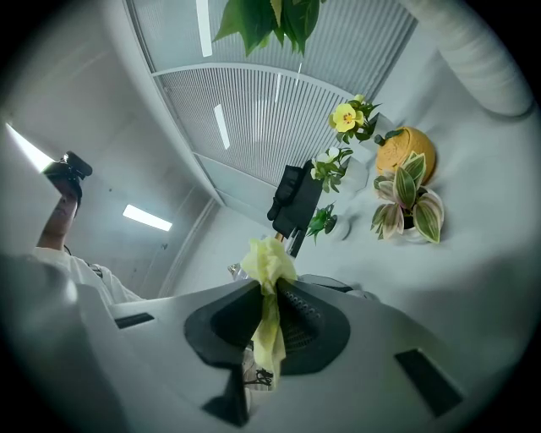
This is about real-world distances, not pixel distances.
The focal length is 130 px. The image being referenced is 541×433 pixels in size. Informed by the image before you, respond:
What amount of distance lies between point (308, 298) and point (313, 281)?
16.1 cm

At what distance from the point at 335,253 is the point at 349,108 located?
32.0cm

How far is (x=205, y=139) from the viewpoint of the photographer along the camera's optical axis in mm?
1265

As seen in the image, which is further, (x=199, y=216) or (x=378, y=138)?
(x=199, y=216)

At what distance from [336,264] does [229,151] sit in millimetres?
1427

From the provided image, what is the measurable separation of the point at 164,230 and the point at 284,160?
2.77 meters

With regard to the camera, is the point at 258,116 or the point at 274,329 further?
the point at 258,116

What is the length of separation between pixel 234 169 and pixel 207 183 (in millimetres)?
1362

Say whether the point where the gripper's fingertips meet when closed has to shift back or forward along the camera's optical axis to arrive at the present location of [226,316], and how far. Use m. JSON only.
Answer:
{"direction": "back", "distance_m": 0.049}

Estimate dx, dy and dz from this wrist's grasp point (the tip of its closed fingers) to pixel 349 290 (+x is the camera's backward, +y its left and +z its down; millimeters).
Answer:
(-61, -138, 68)

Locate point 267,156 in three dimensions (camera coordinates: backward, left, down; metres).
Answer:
(-1.097, 0.008, -0.530)

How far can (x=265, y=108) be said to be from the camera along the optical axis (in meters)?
0.68

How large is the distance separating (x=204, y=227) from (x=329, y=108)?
3.87 m

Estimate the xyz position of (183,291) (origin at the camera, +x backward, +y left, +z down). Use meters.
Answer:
(-2.901, 2.419, 2.158)

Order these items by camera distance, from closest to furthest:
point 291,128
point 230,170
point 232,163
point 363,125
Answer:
point 363,125 < point 291,128 < point 232,163 < point 230,170

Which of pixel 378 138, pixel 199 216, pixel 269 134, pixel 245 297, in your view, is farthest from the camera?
pixel 199 216

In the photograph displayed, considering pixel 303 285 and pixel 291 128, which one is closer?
pixel 303 285

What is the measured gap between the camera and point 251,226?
11.933 feet

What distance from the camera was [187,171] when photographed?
2.52 m

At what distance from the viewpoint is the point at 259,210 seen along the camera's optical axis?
2.60 meters

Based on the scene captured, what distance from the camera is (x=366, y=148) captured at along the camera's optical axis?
0.25 meters

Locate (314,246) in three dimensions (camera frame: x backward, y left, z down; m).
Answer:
(-0.446, -0.167, 0.115)

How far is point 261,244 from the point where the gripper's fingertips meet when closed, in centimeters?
2.7

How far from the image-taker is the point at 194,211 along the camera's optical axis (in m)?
3.24

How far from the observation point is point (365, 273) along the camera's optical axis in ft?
0.55

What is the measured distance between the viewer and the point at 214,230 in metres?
3.55

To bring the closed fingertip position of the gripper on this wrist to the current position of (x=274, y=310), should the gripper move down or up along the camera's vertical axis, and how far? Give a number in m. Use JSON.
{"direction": "down", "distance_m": 0.028}
